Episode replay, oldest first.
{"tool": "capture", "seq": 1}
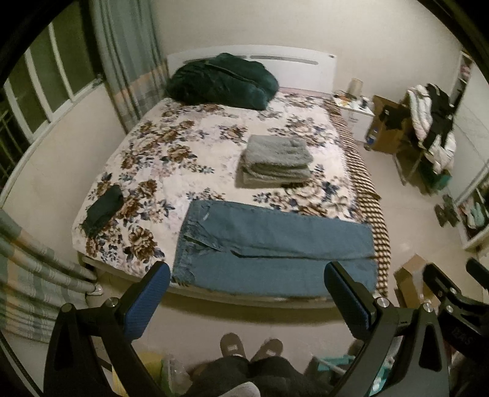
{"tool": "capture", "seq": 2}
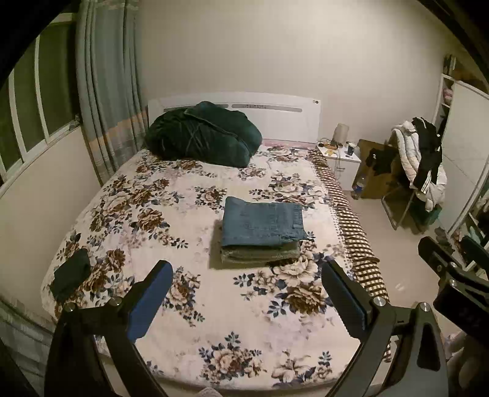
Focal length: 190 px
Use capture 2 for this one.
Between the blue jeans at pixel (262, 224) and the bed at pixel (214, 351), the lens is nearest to the bed.
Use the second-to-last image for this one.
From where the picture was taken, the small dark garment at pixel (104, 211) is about 875 mm away.
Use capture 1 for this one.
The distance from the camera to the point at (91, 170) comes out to 1382 mm.
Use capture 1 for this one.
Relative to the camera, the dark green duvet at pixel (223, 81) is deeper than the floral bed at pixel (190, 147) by 228 mm.
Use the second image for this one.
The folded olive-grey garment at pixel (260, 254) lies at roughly 703 mm from the camera.
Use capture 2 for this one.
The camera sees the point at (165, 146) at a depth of 1441 mm.
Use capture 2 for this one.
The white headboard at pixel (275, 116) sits 1837 mm from the camera.
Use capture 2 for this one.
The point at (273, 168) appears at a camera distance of 1416 mm.
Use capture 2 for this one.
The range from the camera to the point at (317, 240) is 842 mm.
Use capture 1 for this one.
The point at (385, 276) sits 675 mm from the camera.
